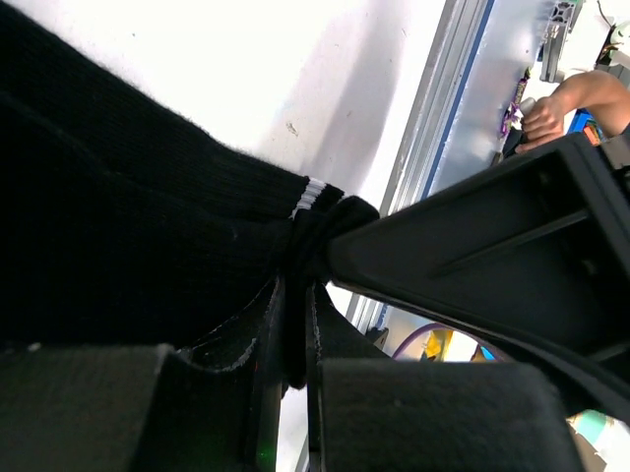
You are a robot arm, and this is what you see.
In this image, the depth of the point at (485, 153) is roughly 0.520 metres.
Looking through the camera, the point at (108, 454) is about 0.029 metres away.
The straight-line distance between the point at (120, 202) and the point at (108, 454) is 0.064 metres.
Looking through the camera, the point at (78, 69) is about 0.067 metres away.
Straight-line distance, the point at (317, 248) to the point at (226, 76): 0.067 metres.
